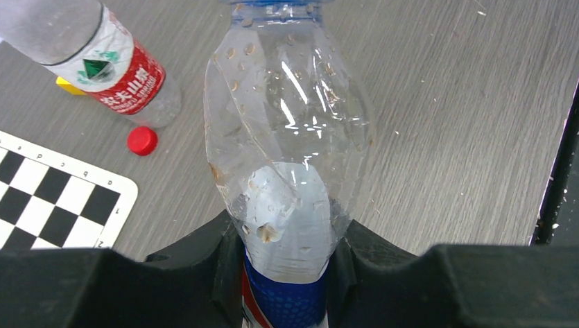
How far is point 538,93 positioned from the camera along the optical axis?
0.269 metres

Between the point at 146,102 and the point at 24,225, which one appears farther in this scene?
the point at 24,225

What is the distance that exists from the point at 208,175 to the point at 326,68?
24.7 cm

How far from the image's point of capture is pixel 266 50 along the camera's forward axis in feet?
0.268

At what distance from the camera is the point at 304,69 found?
3.18 inches

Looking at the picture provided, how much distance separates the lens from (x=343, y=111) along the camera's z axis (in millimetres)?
83

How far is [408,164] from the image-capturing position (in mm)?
273

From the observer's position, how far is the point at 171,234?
0.296 m

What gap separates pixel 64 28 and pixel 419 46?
0.309 meters

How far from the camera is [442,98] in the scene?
0.286 meters

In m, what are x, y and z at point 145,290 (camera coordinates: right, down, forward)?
(-0.021, 0.019, 0.045)

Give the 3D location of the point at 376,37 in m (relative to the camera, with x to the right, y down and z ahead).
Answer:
(0.094, -0.136, 0.321)

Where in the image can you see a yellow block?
[66,84]

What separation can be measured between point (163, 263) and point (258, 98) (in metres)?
0.046

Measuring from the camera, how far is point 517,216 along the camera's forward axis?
242 millimetres

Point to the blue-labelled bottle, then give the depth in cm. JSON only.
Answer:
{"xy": [288, 136], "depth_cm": 7.9}

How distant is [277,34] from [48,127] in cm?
41.6

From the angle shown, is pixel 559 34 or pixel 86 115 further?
pixel 86 115

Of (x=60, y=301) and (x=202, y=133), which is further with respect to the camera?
(x=202, y=133)
